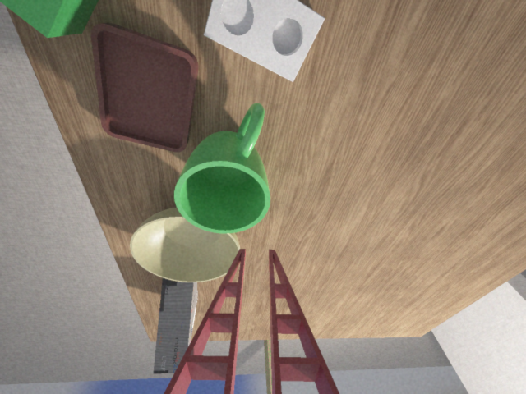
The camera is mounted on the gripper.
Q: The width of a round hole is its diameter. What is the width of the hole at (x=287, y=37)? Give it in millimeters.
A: 22
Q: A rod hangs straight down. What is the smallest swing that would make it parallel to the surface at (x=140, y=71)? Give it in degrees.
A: 90
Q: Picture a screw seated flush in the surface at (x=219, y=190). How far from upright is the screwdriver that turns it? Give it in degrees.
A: 80
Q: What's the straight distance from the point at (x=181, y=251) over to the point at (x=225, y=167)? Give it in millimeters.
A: 158
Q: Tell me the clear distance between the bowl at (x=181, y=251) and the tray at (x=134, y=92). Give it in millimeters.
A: 63
